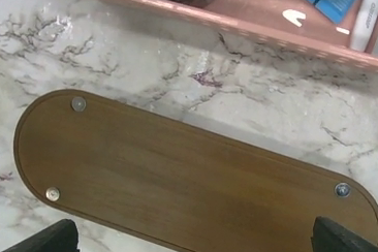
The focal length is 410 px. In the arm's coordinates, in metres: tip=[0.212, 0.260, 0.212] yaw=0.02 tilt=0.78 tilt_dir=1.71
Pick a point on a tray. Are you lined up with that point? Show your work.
Tray: at (197, 189)
Spot straight below the gripper: (231, 178)
Gap right in the picture ≈ -0.026 m
Gap up in the picture ≈ -0.008 m
Picture right, in the arm's axes = (cos(yaw), sin(yaw)) = (cos(0.02), sin(0.02)) = (1.000, 0.020)
Picture up, in the arm's axes = (-sin(yaw), cos(yaw)) = (-0.020, 1.000)
Move = gap right × picture right + gap up × picture up = -0.026 × (1.000, 0.020) + (-0.008) × (-0.020, 1.000) = (-0.026, -0.009) m
New position = tip + move = (0.212, 0.260) + (-0.026, -0.009) = (0.186, 0.251) m
Distance to move = √((-0.026)² + (-0.009)²) = 0.028 m
Lined up (within 0.02 m)? 0.028 ≥ 0.02, so no
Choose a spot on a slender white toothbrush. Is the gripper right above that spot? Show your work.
Slender white toothbrush: at (368, 12)
Spot straight below the gripper: (231, 178)
Gap right in the picture ≈ 0.106 m
Gap up in the picture ≈ 0.126 m
Picture right, in the arm's axes = (cos(yaw), sin(yaw)) = (cos(0.02), sin(0.02)) = (1.000, 0.020)
Picture up, in the arm's axes = (-sin(yaw), cos(yaw)) = (-0.020, 1.000)
Move = gap right × picture right + gap up × picture up = 0.106 × (1.000, 0.020) + 0.126 × (-0.020, 1.000) = (0.103, 0.128) m
New position = tip + move = (0.212, 0.260) + (0.103, 0.128) = (0.315, 0.388) m
Distance to move = √(0.103² + 0.128²) = 0.164 m
Lined up (within 0.02 m)? 0.164 ≥ 0.02, so no
